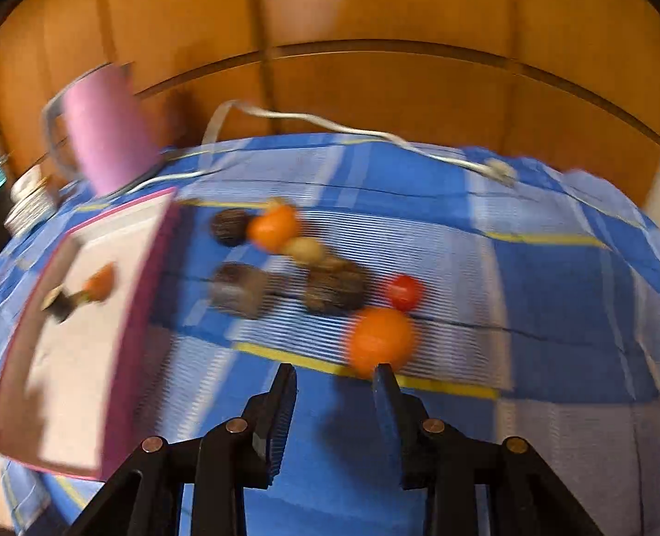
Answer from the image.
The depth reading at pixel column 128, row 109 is 32.7 cm.
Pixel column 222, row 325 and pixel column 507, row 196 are 28.4 cm apart.
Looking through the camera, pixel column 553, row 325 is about 16.2 cm away.
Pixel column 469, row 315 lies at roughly 17.7 cm from the camera.
